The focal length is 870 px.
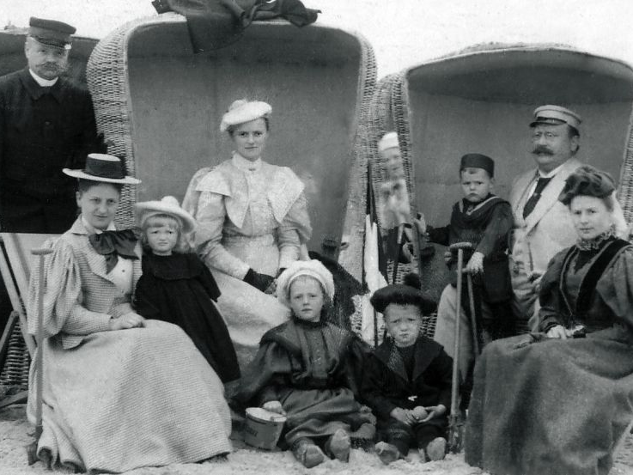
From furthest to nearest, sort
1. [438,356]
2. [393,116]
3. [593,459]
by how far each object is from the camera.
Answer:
[393,116] → [438,356] → [593,459]

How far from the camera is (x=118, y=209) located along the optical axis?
4.82m

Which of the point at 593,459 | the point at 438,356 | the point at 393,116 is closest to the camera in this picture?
the point at 593,459

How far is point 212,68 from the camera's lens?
5.70m

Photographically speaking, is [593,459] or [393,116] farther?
[393,116]

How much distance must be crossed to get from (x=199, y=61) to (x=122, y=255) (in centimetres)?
201

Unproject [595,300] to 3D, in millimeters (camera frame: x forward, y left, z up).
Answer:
(3710, -1198, -269)

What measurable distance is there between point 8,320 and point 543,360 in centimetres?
263

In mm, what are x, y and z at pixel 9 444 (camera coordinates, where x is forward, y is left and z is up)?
(3931, 1383, -931)

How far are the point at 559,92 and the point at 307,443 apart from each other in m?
3.04

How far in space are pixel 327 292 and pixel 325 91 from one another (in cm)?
188

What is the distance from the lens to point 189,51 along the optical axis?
18.3ft

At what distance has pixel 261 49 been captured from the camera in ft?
18.4

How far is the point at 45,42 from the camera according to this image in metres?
4.57

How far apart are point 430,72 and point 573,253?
6.11 feet

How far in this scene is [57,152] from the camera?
4722 millimetres

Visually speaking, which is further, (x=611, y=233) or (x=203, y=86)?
(x=203, y=86)

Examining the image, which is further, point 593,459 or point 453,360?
point 453,360

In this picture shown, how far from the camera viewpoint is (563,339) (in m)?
3.60

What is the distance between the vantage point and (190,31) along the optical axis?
5.02 m

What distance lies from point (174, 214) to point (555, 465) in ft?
6.85

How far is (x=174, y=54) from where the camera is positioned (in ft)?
18.3

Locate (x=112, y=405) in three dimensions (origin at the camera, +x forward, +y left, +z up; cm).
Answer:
(350, 82, -68)
